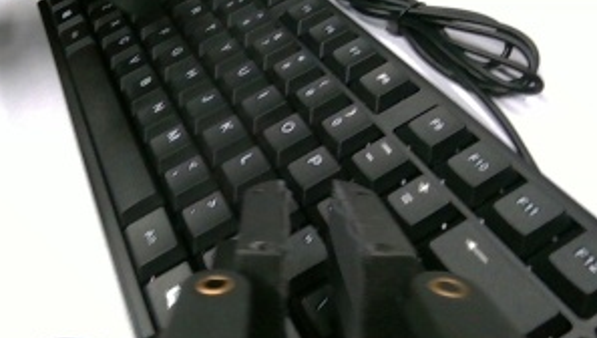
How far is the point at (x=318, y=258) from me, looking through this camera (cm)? 12.6 cm
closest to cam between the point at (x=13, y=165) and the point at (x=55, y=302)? The point at (x=55, y=302)
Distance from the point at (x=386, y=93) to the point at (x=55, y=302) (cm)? 14.0 cm
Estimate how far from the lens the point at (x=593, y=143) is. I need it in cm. 16.0 cm
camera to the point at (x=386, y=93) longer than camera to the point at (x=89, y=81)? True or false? False
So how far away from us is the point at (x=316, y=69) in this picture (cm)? 17.4 cm
